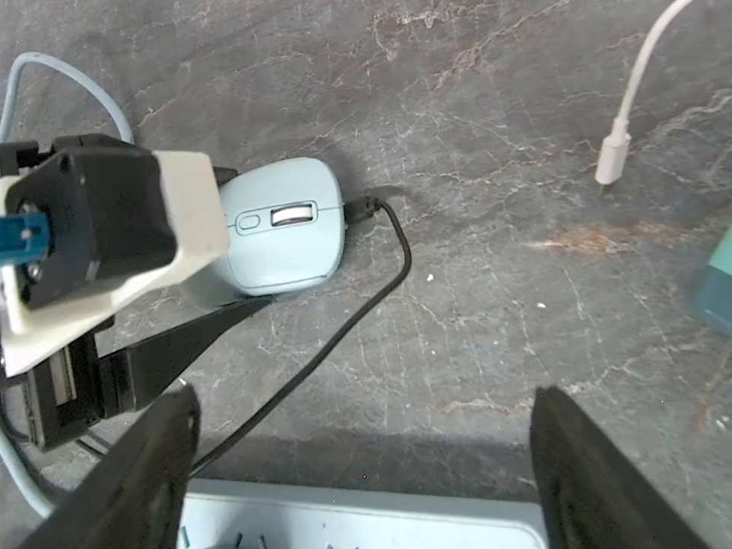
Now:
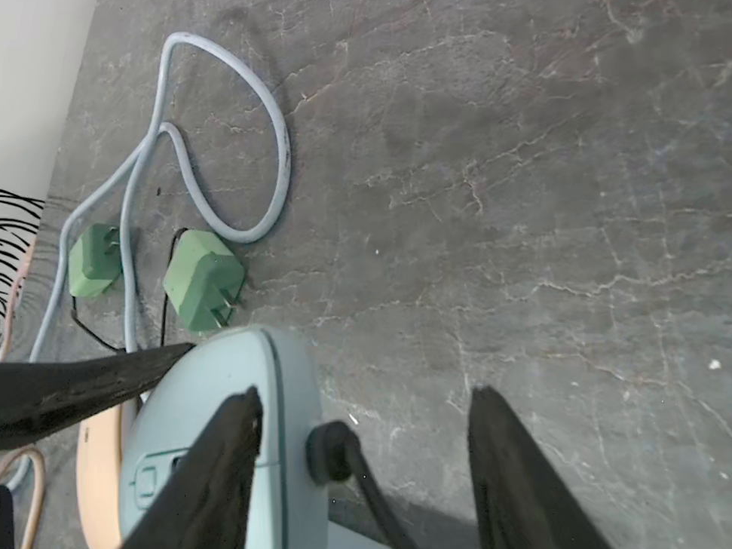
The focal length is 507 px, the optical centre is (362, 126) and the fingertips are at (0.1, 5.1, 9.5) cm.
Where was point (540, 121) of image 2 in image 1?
[330, 119]
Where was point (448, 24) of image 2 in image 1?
[269, 47]
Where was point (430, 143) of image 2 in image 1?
[253, 142]
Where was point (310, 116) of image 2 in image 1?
[155, 127]
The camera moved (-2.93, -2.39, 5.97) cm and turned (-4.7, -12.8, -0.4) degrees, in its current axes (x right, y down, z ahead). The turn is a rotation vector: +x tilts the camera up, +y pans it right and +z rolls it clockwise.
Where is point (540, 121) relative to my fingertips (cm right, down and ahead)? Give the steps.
Match in image 1: (330, 119)
Lens distortion: small
Corrected for the turn = (330, 119) rotated by (4.7, 12.8, 0.4) degrees = (444, 77)
Shift in x = 444 - 540 = -96 px
Pixels from centre = 444 - 362 = 82 px
Depth = (focal length · move right - pixels from centre · move ahead) / shift = (507 · (-2.93) - 82 · 5.97) / (-96) = (-1485.51 - 489.54) / (-96) = -1975.05 / (-96) = 20.6 cm
Right of the camera = (x - centre x) · depth / focal length = (540 - 362) · 20.6 / 507 = 7.2 cm
Down from the camera = (y - centre y) · depth / focal length = (121 - 126) · 20.6 / 507 = -0.2 cm
Offset = (right, down, depth) - fingertips = (7.2, -0.2, 20.6) - (0.1, 5.1, 9.5) = (7.1, -5.3, 11.1) cm
If I closed now, would that point be between the fingertips? no
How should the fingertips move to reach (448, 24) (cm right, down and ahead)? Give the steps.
Match in image 1: (269, 47)
Lens distortion: small
Corrected for the turn = (269, 47) rotated by (4.7, 12.8, 0.4) degrees = (383, 5)
Shift in x = 383 - 448 = -65 px
Pixels from centre = 383 - 362 = 21 px
Depth = (focal length · move right - pixels from centre · move ahead) / shift = (507 · (-2.93) - 21 · 5.97) / (-65) = (-1485.51 - 125.37) / (-65) = -1610.88 / (-65) = 24.8 cm
Right of the camera ≈ 4.2 cm
Down from the camera ≈ -4.7 cm
Offset = (right, down, depth) - fingertips = (4.2, -4.7, 24.8) - (0.1, 5.1, 9.5) = (4.1, -9.8, 15.3) cm
If I closed now, would that point be between the fingertips? no
